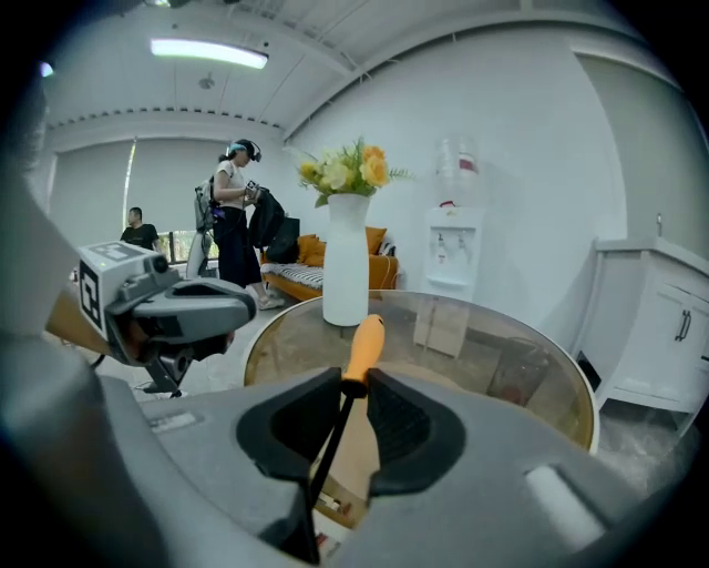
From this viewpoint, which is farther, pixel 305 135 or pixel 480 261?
pixel 305 135

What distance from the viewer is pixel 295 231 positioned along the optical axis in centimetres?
252.1

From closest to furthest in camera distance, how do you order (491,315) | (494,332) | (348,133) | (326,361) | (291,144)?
(326,361), (494,332), (491,315), (348,133), (291,144)

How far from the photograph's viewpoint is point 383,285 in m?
1.34

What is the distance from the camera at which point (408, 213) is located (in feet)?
4.25

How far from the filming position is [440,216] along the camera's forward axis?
83.5cm

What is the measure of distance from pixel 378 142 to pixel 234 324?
1.91 meters

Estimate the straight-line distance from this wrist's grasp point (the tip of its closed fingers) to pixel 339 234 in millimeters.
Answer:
232

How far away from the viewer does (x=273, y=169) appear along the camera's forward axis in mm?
2581

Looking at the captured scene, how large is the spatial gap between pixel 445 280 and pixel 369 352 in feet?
2.91

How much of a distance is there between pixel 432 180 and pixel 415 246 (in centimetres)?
53.9

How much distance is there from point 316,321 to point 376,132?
191.6 centimetres

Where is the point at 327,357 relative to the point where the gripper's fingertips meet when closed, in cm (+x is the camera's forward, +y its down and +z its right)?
(12.8, 5.6, -3.8)

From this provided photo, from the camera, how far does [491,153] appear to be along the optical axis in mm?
776

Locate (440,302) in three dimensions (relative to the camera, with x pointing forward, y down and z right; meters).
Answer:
(0.495, 0.058, 0.258)

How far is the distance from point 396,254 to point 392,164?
2.704 ft

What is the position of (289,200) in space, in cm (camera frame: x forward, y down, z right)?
(270.8, -149.8, -122.6)

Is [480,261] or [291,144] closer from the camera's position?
[480,261]

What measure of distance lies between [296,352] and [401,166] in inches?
62.14

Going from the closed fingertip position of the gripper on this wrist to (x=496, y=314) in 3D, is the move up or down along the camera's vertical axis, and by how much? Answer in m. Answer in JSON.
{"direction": "down", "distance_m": 0.035}

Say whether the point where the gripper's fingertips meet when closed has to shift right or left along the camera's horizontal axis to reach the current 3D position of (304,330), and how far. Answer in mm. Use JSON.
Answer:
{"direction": "left", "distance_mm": 96}

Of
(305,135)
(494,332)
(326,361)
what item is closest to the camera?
(326,361)

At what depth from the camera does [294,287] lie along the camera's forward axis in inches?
53.48

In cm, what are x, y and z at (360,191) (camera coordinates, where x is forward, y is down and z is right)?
(26.5, -15.8, 0.4)

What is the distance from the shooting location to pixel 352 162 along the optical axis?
24.4 centimetres

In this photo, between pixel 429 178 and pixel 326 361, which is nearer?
pixel 326 361

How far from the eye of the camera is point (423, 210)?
3.928ft
